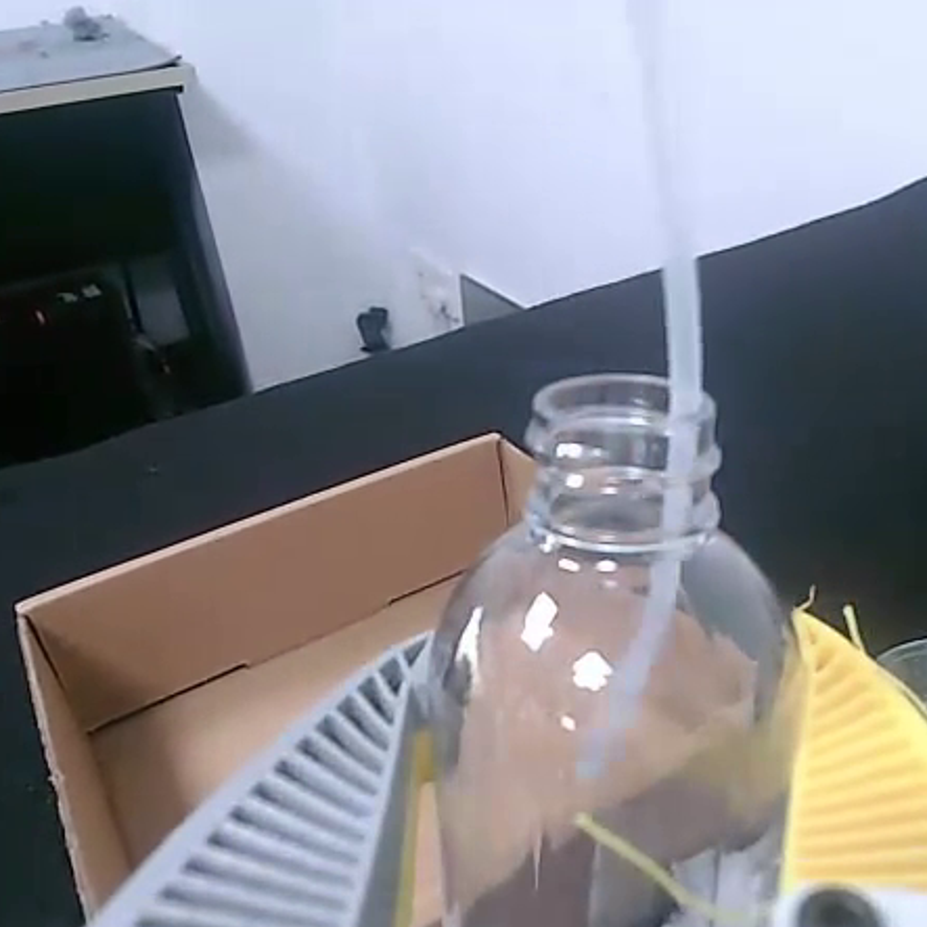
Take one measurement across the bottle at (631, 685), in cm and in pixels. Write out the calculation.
True size: about 4.0 cm
Edges: (427, 685), (789, 685)
Apparent size = 789 - 427 = 362 px
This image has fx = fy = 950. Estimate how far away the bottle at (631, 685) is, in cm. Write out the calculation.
Depth = focal length * true size / apparent size = 950 * 4.0 / 362 = 10.5 cm
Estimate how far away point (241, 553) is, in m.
0.293
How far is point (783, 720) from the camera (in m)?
0.101
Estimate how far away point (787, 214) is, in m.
0.923
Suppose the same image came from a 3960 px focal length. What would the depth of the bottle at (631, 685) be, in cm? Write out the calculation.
Depth = focal length * true size / apparent size = 3960 * 4.0 / 362 = 43.8 cm
